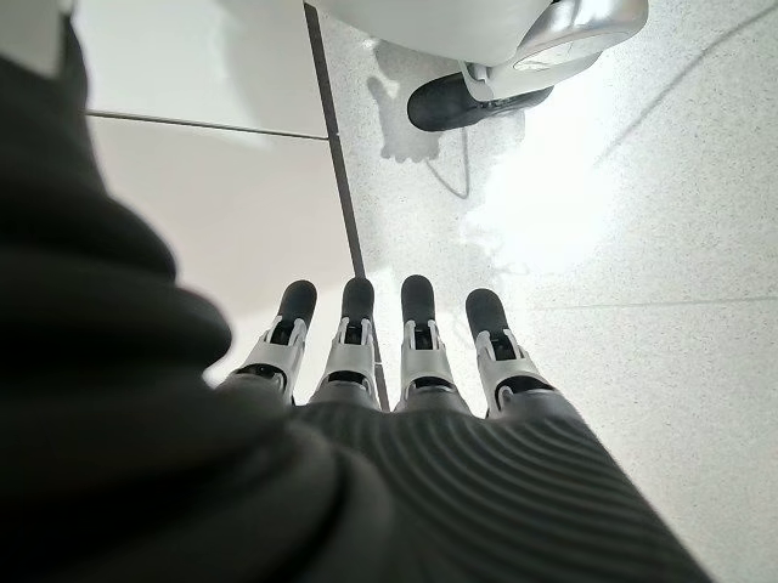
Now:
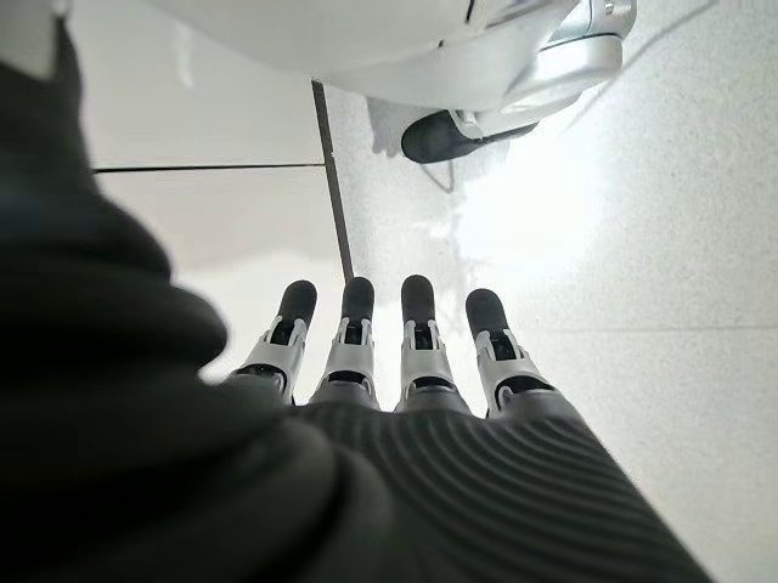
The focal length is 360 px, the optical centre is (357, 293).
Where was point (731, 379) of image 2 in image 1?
[763, 354]
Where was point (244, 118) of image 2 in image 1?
[242, 84]
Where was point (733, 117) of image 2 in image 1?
[757, 72]
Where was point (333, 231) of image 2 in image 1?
[339, 211]
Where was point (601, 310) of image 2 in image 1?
[622, 284]
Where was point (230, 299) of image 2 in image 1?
[229, 266]
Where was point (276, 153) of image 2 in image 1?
[276, 123]
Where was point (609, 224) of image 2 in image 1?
[629, 191]
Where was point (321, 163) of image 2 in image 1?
[325, 137]
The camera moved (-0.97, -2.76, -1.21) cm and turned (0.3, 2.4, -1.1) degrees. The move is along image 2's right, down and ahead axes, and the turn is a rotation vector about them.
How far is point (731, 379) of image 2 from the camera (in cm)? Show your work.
Same point in image 1: (763, 354)
Lens distortion: too large to triangulate
Depth ≈ 48.6 cm
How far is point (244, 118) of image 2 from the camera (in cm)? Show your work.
Same point in image 1: (242, 84)
Lens distortion: small
Without the rotation = (242, 84) rotated by (-0.3, -2.4, 1.1) degrees = (230, 81)
Parallax in y = 81 − 118 = -37 px
Pixels from centre = 81 − 293 = -212 px
Depth = (focal length × move down − pixels from centre × move ahead) / parallax = (360 × (-2.76) − (-212) × (-1.21)) / (-37) = (-993.6 − 256.52) / (-37) = -1250.12 / (-37) = 33.8 cm
